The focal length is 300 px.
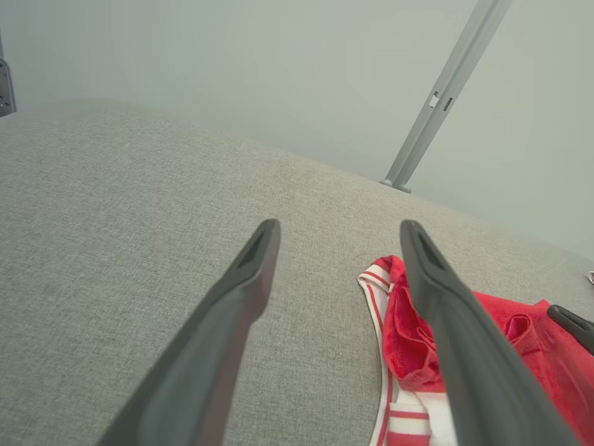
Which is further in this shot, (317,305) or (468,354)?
(317,305)

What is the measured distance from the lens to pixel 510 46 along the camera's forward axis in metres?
0.587

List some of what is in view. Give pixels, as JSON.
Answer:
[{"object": "garment", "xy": [523, 347]}]

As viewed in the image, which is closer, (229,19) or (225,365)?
(225,365)

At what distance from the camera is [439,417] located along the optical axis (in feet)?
0.642

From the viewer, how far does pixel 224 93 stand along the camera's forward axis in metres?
0.706

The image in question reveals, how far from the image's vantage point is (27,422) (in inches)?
6.03

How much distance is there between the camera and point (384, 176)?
2.657 ft

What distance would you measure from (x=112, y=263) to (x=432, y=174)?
2.557 ft

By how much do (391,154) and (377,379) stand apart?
0.660 metres

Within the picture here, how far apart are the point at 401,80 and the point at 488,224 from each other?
38.5 centimetres

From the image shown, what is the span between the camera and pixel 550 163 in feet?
2.427

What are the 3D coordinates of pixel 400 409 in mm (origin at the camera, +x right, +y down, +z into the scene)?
(69, 123, 195)

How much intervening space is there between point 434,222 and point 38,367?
41.5 centimetres

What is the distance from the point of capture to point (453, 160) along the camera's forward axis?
0.766 meters

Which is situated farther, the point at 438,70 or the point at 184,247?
the point at 438,70

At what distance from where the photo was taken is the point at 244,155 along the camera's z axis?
39.8 cm

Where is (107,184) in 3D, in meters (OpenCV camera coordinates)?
(-0.166, -0.034, 0.283)
